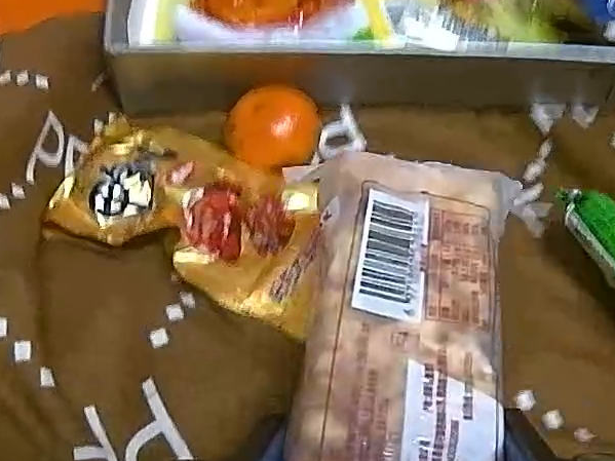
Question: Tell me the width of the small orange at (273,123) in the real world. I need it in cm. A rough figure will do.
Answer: Somewhere near 3 cm.

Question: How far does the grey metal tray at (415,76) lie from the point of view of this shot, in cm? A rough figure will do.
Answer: Looks like 26 cm.

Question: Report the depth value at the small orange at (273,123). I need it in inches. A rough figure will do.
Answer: 10 in from the camera.

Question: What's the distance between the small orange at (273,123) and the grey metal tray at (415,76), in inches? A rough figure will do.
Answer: About 2 in.

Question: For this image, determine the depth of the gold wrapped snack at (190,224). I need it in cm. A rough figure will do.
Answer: Roughly 21 cm from the viewpoint.

